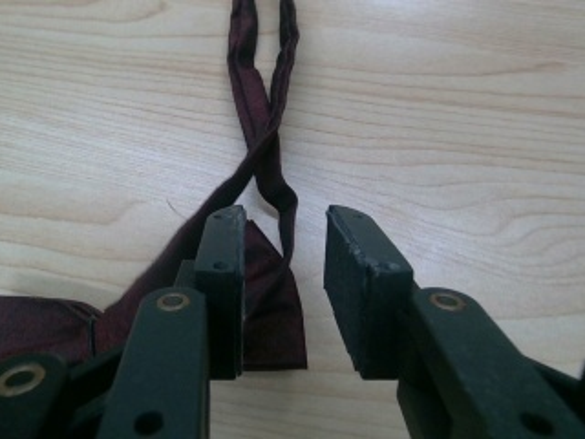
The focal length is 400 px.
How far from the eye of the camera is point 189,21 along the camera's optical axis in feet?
0.59

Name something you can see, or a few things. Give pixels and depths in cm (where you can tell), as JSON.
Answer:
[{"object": "bow tie", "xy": [33, 324]}, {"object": "twisted strap", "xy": [256, 74], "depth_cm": 17.5}]

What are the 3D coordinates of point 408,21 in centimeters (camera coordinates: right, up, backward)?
(5.1, 8.9, -18.2)

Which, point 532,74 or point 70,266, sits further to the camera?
point 532,74

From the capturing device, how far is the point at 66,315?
135mm

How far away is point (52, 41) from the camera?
0.584ft

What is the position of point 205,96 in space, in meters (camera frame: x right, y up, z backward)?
(-0.039, 0.055, -0.173)

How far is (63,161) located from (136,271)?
0.198 feet

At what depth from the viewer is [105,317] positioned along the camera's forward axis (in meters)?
0.14

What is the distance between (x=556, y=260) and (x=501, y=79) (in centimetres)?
7.8

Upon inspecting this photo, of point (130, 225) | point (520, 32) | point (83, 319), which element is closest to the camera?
point (83, 319)

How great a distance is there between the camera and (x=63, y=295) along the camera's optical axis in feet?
0.50

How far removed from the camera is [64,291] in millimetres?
154

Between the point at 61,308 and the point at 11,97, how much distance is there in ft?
0.35

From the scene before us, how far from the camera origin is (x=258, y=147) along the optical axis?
161 mm

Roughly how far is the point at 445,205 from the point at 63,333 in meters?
0.15

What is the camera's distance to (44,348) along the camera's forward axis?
0.13m
